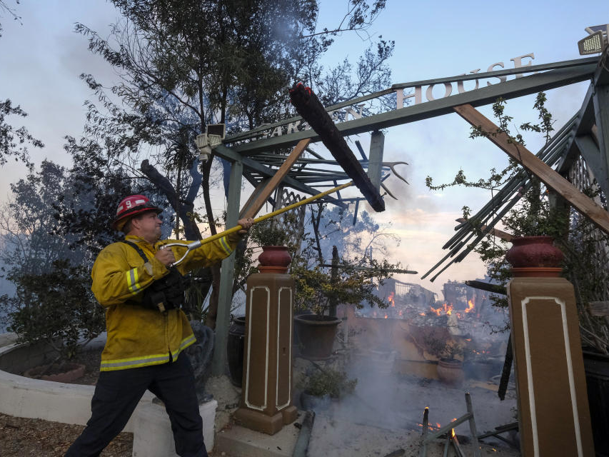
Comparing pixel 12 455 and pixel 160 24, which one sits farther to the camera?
pixel 160 24

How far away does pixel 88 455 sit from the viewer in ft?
7.07

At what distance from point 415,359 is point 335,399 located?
430 centimetres

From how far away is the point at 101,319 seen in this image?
5.05 m

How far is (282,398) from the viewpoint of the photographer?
375 cm

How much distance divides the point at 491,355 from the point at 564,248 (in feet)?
25.2

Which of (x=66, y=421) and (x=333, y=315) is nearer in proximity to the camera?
(x=66, y=421)

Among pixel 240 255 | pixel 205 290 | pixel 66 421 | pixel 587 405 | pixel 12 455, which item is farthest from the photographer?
pixel 205 290

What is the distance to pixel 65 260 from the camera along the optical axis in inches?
206

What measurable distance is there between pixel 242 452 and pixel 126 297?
7.08 feet

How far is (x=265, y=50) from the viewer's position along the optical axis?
7308 millimetres

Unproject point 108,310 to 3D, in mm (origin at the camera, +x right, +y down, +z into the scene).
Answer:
(-1446, 610, 2480)

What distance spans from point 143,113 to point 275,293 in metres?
5.24

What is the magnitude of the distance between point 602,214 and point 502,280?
1254 millimetres

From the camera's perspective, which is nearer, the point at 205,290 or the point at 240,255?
the point at 240,255

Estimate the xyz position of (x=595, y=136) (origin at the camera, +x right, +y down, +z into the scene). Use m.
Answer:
(3.42, -1.09, 3.86)

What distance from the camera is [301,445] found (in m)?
3.23

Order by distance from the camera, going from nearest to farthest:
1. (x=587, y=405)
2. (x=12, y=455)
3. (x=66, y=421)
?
(x=587, y=405)
(x=12, y=455)
(x=66, y=421)

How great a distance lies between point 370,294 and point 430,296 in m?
15.9

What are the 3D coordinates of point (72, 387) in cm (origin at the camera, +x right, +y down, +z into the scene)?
(-266, 182, 385)

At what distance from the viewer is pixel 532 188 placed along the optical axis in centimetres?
334

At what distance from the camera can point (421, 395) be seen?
21.4 ft

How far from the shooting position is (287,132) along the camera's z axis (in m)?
5.20
